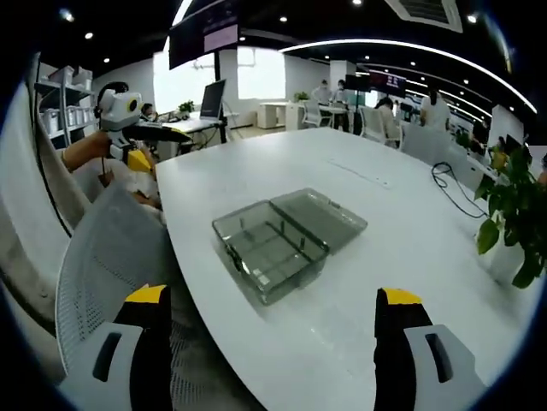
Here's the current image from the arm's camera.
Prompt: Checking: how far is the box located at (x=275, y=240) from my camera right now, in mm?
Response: 317 millimeters

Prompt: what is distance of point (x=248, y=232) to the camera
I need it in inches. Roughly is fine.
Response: 13 inches

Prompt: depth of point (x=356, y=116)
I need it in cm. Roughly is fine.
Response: 342 centimeters

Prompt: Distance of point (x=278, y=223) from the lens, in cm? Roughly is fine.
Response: 33 centimeters

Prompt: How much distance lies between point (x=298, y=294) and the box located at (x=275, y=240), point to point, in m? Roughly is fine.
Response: 0.11 meters

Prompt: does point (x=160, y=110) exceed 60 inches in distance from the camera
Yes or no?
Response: yes

